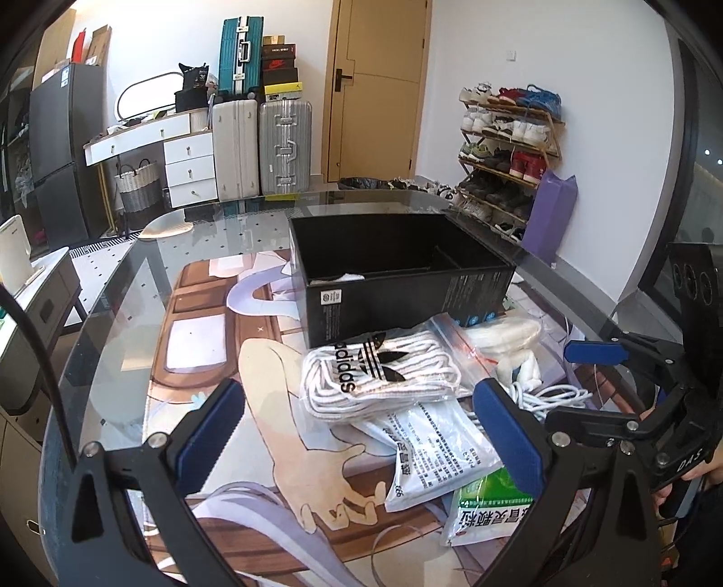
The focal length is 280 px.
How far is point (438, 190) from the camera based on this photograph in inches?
77.83

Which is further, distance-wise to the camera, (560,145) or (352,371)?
(560,145)

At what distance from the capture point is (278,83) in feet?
4.477

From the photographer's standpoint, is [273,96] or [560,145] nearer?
[560,145]

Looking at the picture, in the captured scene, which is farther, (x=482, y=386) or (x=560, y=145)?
(x=560, y=145)

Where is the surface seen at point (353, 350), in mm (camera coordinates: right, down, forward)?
(-4, 32, 177)

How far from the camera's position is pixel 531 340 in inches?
7.32

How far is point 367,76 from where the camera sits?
1.787 meters

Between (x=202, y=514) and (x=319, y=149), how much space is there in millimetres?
2455

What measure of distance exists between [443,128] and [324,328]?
246.2cm

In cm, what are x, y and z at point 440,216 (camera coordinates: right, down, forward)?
(9.2, -9.5, 29.4)

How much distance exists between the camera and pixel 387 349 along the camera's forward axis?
0.570 feet

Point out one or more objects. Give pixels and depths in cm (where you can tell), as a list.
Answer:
- black open box (397,271)
- green-and-white pouch (487,505): 11.1 cm
- bagged white cloth (501,336): 18.3 cm
- printed anime mat (253,406): 17.1 cm
- round glass table (113,289)
- shoe rack (510,149): 135.2 cm

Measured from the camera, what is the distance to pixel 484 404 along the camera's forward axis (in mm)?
98

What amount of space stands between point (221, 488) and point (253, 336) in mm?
131

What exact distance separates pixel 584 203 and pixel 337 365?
1652 mm

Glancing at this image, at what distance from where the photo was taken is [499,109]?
1.202 metres

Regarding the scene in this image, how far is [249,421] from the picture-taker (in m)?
0.161
